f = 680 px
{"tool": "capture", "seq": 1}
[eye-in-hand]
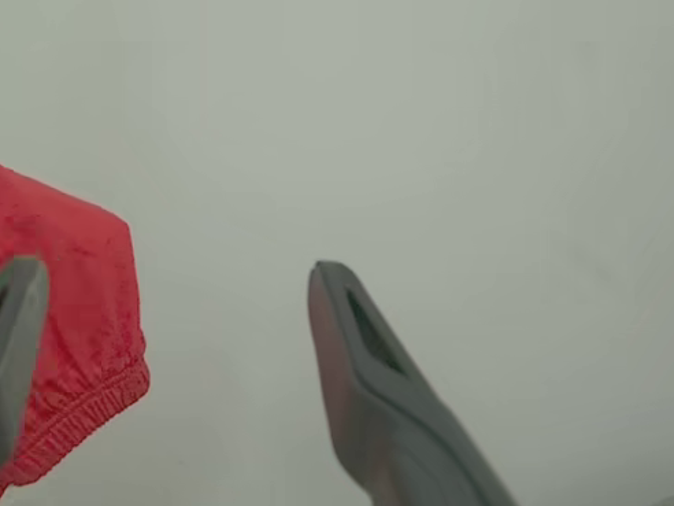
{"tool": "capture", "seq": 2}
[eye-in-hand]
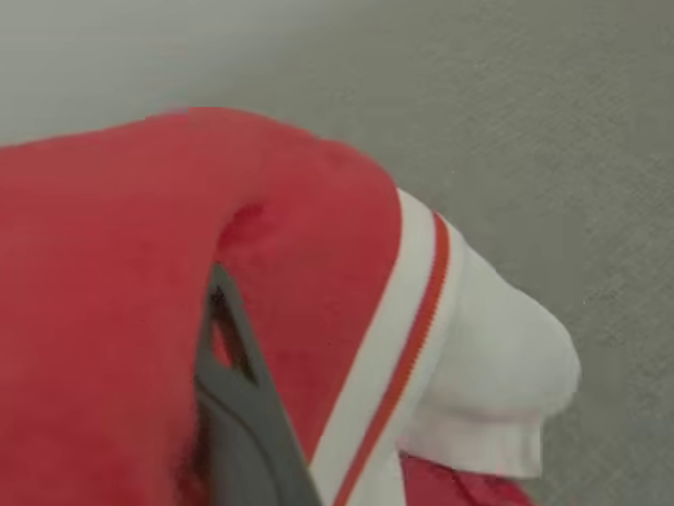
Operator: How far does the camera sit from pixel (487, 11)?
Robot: About 14.8 inches
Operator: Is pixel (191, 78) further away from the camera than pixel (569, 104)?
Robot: Yes
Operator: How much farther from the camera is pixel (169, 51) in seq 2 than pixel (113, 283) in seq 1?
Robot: 8.8 inches
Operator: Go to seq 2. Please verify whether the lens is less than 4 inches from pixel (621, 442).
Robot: No
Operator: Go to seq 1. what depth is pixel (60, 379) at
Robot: About 8.6 inches
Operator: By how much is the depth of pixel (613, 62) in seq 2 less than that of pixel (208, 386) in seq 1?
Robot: 12.0 inches
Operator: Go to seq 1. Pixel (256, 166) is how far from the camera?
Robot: About 22.4 inches
